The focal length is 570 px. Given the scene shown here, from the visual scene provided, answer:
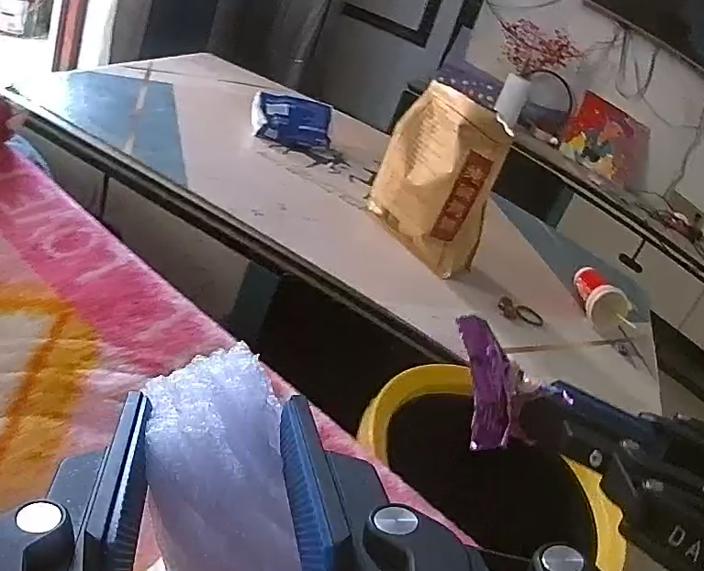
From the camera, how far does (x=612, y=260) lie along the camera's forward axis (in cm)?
190.6

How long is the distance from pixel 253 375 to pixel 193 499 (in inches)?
1.28

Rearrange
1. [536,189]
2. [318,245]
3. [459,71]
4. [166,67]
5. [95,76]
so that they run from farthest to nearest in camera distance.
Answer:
[459,71], [536,189], [166,67], [95,76], [318,245]

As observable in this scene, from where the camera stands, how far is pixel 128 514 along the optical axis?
0.268ft

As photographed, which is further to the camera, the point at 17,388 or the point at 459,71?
the point at 459,71

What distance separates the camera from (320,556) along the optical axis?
0.246 feet

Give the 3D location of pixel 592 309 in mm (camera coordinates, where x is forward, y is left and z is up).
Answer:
(937, -431, -42)

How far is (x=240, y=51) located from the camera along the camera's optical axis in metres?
2.164

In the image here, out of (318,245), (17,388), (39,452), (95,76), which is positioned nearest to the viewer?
(39,452)

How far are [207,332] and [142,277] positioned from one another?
0.067 metres

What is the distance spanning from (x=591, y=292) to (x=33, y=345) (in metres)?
0.906

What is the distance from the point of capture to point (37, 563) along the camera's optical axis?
6.2 cm

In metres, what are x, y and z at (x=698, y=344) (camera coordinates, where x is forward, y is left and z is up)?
(1.873, -1.358, -0.223)

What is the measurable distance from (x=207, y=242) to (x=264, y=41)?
162.8 cm

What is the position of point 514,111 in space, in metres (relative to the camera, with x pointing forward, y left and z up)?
(2.007, -0.637, 0.639)

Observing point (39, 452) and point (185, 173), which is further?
point (185, 173)

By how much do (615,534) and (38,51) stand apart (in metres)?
2.866

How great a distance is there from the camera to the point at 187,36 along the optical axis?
189.7 centimetres

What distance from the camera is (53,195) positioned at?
16.38 inches

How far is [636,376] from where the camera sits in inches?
34.51

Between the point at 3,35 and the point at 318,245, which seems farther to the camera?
the point at 3,35

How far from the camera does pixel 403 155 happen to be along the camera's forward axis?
2.856 ft
